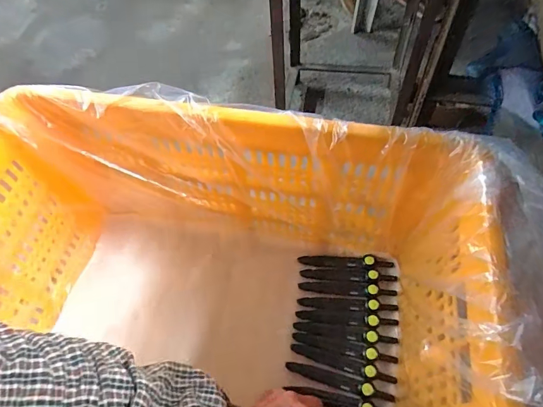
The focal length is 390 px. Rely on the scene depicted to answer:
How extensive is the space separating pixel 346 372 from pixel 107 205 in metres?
0.398

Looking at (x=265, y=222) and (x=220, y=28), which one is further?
(x=220, y=28)

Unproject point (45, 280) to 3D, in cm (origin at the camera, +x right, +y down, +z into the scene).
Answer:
(-28.4, 9.7, 48.7)

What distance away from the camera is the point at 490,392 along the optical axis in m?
0.250

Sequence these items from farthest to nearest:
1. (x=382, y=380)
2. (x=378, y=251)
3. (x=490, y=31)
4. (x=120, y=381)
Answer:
(x=490, y=31)
(x=378, y=251)
(x=382, y=380)
(x=120, y=381)

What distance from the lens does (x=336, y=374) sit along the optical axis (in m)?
0.477

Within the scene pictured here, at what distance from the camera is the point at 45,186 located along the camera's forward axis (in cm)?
46.4

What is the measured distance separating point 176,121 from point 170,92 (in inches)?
1.17

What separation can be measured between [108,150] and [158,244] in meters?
0.176

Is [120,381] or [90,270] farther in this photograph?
[90,270]

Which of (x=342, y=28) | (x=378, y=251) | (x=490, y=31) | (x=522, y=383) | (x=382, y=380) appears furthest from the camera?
(x=342, y=28)

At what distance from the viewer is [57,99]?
40.5 cm

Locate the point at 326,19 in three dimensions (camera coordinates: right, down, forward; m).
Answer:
(0.191, -0.638, 1.346)

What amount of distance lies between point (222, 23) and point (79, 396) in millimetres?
1339

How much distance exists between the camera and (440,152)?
1.190 ft

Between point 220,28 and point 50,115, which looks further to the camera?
point 220,28

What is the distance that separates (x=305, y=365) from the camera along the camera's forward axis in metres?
0.486

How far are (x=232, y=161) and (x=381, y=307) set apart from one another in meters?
0.288

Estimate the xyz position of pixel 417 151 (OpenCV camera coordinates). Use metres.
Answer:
(0.139, -0.050, 0.370)

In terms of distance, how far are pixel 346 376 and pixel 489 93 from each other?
0.645 meters

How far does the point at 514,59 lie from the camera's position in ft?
2.420

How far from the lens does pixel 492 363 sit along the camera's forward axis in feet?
0.838

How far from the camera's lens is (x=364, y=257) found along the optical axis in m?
0.551
